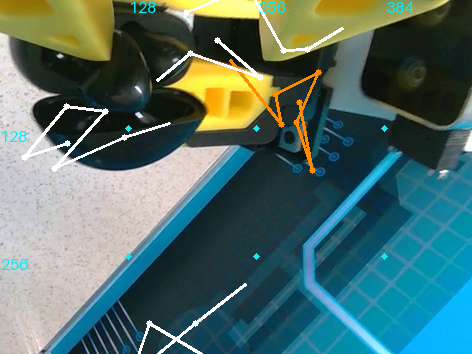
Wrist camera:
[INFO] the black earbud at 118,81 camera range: 9 cm
